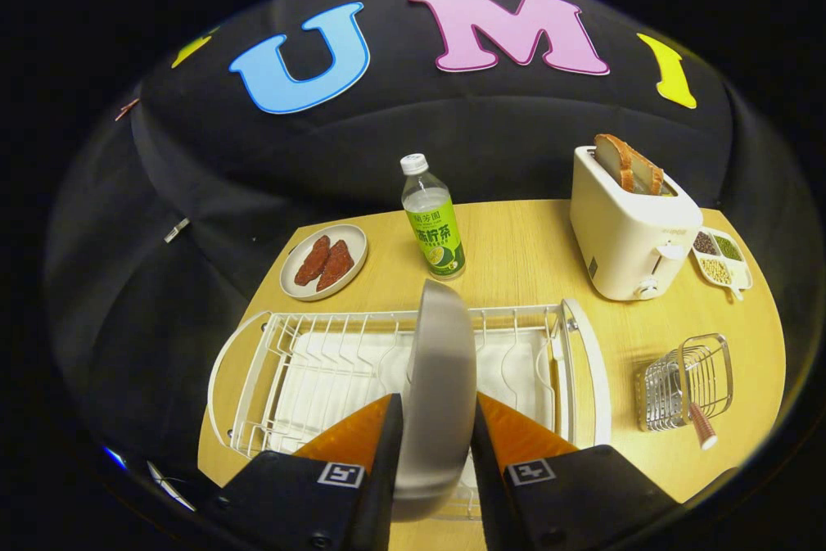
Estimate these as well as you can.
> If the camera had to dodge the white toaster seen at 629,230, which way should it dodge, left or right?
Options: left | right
left
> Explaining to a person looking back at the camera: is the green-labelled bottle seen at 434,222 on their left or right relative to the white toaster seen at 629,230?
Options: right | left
right
